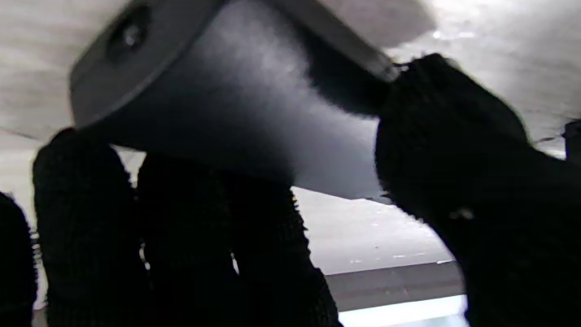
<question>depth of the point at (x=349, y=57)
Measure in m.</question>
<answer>0.074 m</answer>
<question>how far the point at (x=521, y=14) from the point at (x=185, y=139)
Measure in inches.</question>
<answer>2.5 in</answer>
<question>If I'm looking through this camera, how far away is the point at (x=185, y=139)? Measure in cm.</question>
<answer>7.9 cm</answer>
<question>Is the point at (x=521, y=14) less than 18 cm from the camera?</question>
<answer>yes</answer>
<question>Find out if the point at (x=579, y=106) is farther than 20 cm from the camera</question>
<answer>no</answer>
